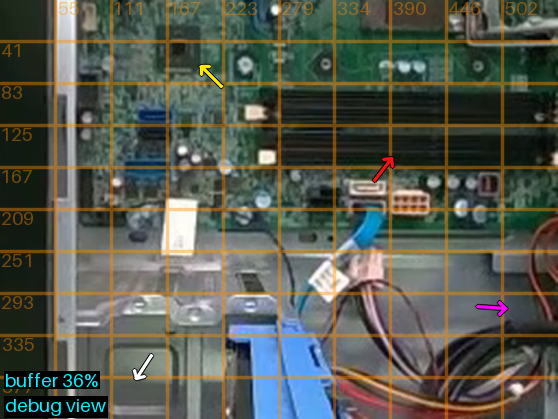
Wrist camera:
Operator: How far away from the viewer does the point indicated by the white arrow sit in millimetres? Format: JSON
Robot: {"value_mm": 436}
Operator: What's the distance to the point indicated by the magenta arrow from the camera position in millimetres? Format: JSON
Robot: {"value_mm": 445}
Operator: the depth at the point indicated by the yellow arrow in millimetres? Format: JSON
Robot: {"value_mm": 414}
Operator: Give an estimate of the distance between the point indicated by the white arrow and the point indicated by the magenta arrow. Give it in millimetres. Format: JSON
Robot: {"value_mm": 190}
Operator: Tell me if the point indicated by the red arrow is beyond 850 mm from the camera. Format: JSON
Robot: {"value": false}
